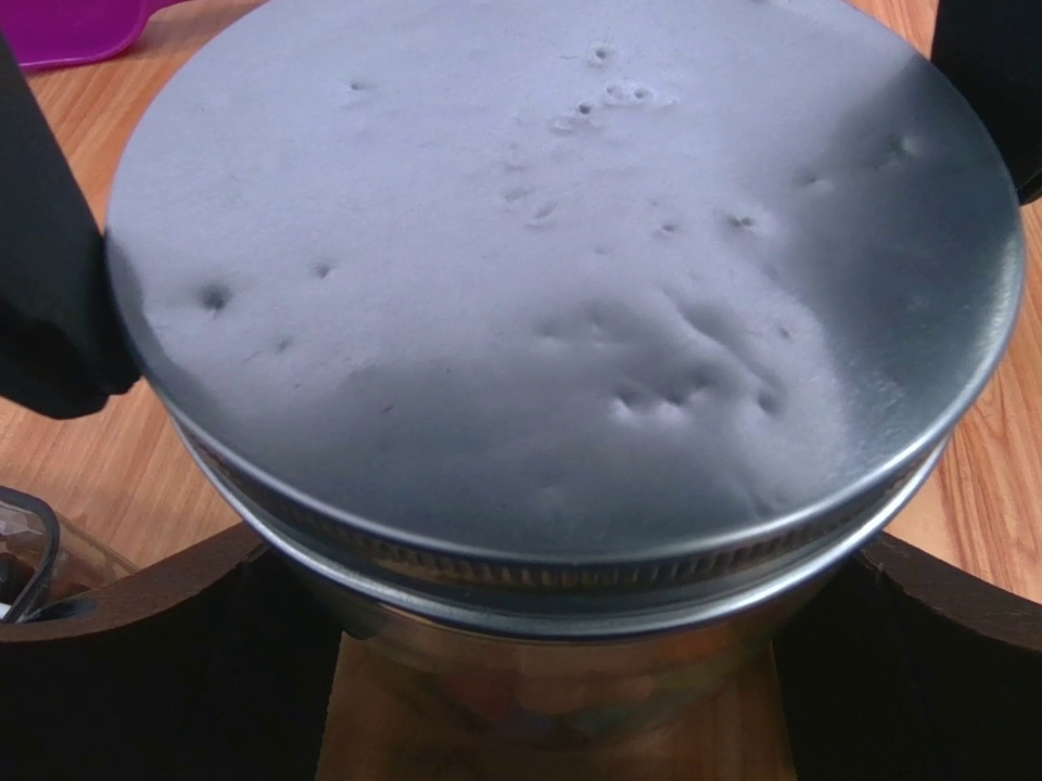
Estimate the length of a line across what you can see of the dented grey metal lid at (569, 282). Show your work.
Real span: about 7.6 cm
Edges: (113, 282), (1020, 282)
Span in the image = 1020 - 113 = 907 px
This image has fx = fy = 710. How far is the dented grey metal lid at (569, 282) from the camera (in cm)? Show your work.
Depth = focal length * real span / span in the image = 710 * 7.6 / 907 = 5.9 cm
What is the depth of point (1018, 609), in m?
0.074
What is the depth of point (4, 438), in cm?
16.9
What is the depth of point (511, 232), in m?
0.062
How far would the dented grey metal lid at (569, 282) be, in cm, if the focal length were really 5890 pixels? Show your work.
Depth = focal length * real span / span in the image = 5890 * 7.6 / 907 = 49.4 cm
